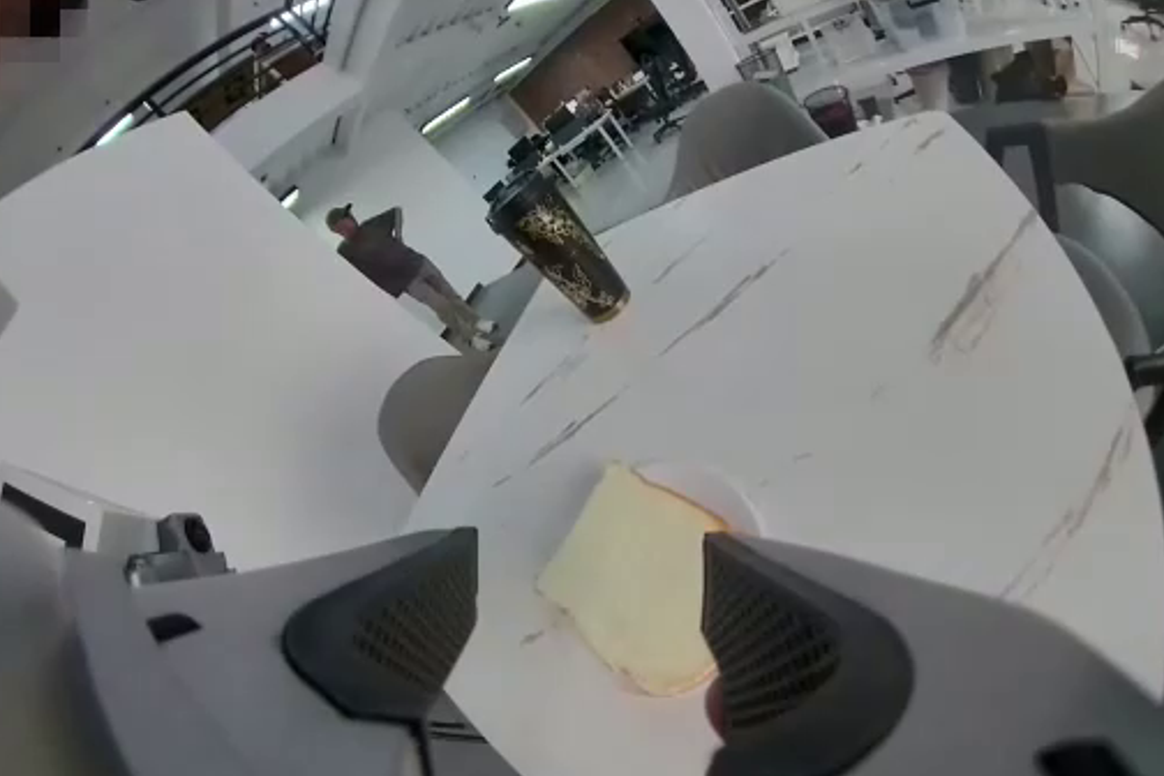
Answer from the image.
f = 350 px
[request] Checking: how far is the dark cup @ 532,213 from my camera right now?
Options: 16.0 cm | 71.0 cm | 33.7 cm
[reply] 33.7 cm
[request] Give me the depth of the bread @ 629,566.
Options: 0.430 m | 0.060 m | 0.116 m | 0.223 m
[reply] 0.223 m
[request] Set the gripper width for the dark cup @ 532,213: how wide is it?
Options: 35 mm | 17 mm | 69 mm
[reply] 69 mm
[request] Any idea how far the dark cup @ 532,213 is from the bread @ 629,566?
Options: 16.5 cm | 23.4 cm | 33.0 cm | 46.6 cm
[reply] 33.0 cm
